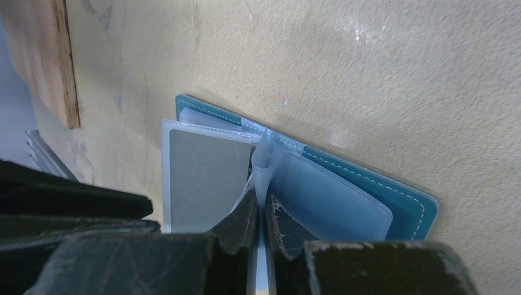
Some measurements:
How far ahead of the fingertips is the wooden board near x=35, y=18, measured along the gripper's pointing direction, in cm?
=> 23.1 cm from the fingertips.
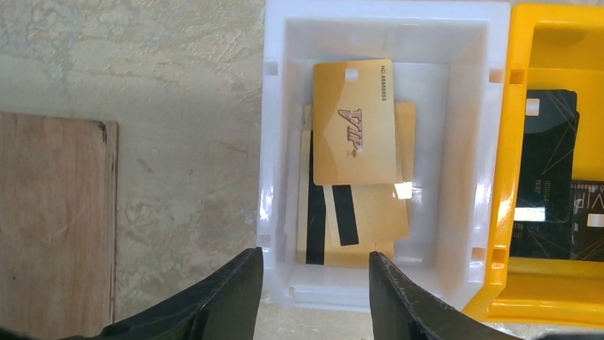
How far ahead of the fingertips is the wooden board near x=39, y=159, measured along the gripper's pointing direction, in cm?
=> 12.1 cm from the fingertips.
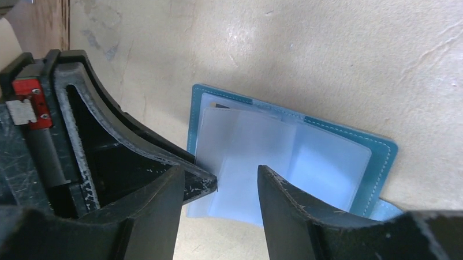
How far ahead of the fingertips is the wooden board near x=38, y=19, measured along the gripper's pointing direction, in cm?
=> 25.2 cm from the fingertips.
